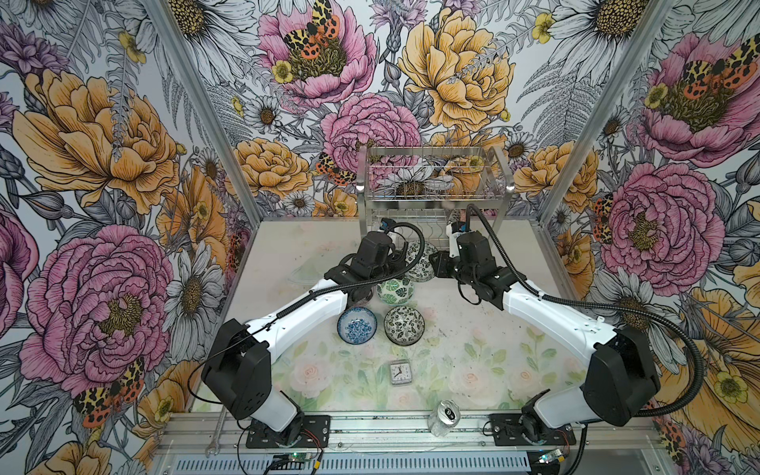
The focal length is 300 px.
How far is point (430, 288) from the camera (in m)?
1.03
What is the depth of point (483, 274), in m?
0.65
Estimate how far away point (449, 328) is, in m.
0.94
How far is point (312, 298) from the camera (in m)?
0.54
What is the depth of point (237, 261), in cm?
111.2
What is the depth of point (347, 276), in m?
0.62
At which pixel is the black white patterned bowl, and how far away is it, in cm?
(403, 325), 90.4 cm
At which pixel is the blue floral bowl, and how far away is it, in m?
(355, 325), 0.923 m
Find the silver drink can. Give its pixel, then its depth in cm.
(448, 413), 65.7 cm
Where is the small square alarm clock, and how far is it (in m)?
(399, 370), 0.831 m
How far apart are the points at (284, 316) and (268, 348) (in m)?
0.06
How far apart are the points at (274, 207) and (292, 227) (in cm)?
11.5
